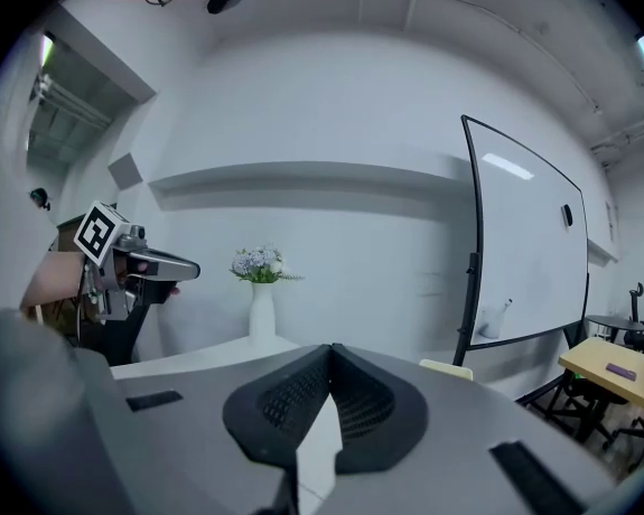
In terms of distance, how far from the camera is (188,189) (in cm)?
87.2

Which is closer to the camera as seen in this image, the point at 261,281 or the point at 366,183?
the point at 261,281

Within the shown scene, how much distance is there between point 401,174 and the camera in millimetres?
637

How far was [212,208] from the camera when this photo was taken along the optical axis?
84.7 centimetres

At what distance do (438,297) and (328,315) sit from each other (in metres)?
0.559

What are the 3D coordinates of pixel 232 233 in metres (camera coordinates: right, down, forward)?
(-0.465, -0.126, 0.830)

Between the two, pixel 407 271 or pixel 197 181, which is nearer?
pixel 407 271

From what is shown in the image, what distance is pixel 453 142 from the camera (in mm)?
583

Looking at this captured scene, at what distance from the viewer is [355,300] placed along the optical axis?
76.4 centimetres

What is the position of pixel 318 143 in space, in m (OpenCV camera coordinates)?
(-0.021, -0.480, 0.642)

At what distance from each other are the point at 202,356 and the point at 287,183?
2.631ft

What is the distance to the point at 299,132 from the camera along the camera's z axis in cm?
65.4

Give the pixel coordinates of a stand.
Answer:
[531, 247]

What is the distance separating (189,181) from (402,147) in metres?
1.131

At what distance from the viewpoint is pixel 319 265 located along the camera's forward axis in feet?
2.573

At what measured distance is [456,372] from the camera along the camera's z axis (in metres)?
0.254

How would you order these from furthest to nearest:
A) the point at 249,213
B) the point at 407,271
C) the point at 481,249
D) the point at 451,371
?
the point at 249,213 > the point at 407,271 > the point at 481,249 > the point at 451,371

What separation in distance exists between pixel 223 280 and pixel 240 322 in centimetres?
23.9
